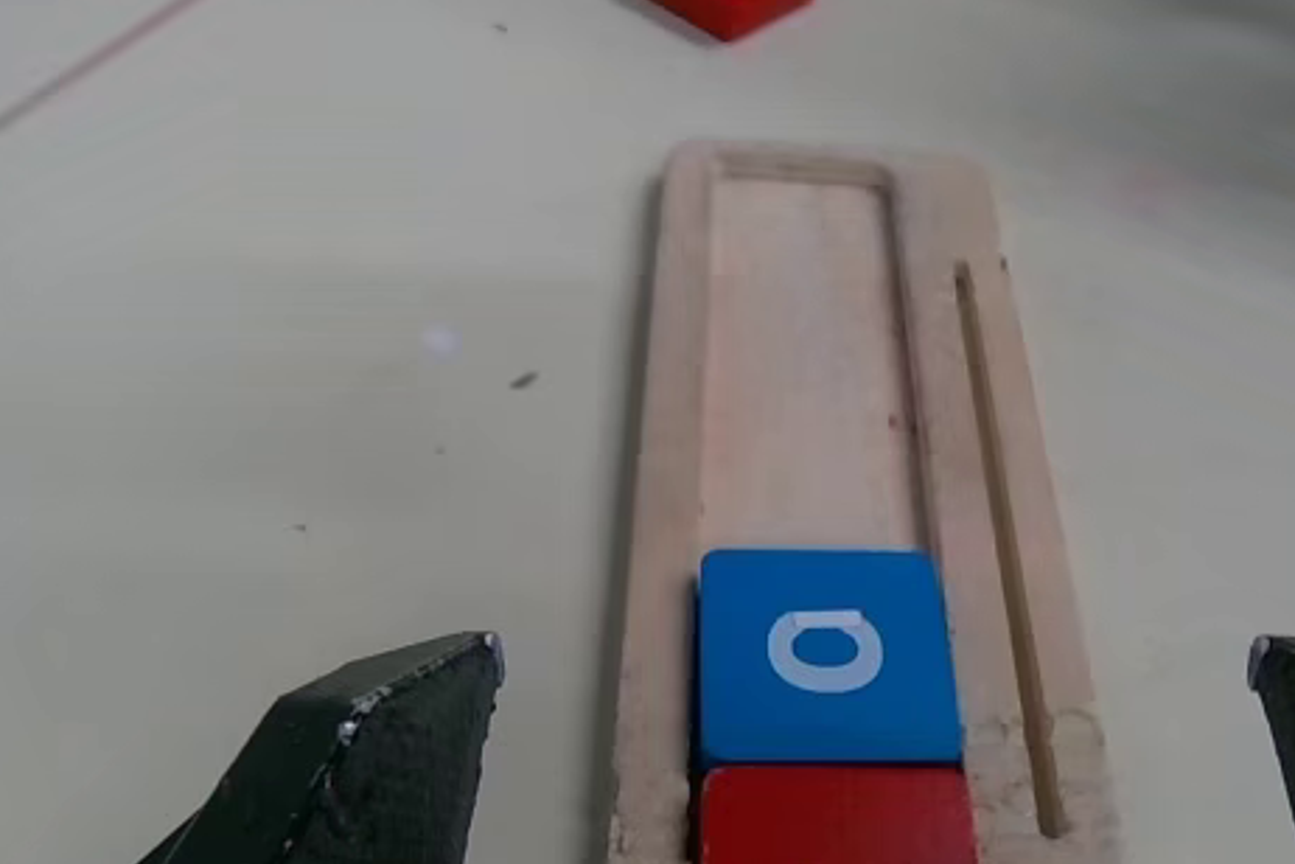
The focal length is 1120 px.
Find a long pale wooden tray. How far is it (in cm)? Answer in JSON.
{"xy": [836, 352], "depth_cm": 18.9}
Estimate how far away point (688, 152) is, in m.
0.214
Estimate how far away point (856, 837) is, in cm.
12.3
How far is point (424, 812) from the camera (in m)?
0.084
